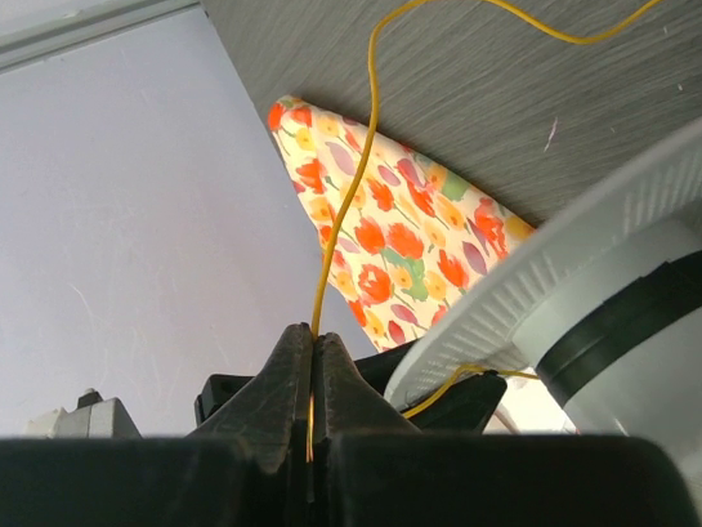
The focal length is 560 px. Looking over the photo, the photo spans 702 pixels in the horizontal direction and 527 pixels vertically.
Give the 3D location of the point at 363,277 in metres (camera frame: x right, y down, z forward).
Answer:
(0.013, 0.015, 0.575)

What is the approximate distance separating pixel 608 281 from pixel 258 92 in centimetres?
56.5

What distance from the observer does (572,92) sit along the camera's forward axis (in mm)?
317

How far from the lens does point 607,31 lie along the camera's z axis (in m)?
0.28

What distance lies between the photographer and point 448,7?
361 millimetres

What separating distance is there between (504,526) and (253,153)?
0.80m

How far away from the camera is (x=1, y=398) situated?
650mm

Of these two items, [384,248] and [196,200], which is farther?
[196,200]

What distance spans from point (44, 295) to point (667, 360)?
0.69 m

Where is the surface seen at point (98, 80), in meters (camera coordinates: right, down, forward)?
(-0.332, -0.240, 0.716)

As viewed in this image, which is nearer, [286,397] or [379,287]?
[286,397]

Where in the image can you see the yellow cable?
(374,99)

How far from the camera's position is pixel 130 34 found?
0.73m

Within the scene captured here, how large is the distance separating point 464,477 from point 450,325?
0.507 feet

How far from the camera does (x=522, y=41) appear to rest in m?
0.33

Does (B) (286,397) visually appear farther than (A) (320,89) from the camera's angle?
No

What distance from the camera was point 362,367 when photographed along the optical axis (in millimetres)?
247

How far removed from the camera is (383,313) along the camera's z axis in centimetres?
58.1
